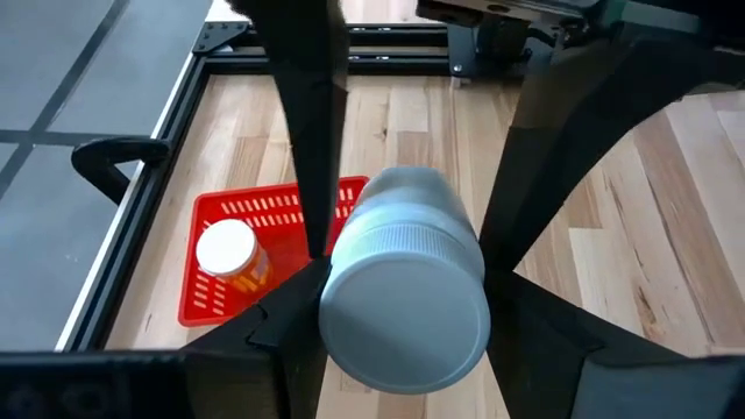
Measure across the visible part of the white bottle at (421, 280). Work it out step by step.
True size ≈ 3.1 cm
Opposite edges: (328, 280), (482, 280)
Size in the image = 482 - 328 = 154 px
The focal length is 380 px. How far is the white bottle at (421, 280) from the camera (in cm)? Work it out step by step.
Depth = focal length × true size / size in the image = 380 × 3.1 / 154 = 7.6 cm
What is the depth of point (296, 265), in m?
0.34
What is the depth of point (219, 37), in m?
0.48
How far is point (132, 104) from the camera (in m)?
1.68
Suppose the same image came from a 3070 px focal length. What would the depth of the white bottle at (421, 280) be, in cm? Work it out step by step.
Depth = focal length × true size / size in the image = 3070 × 3.1 / 154 = 61.8 cm
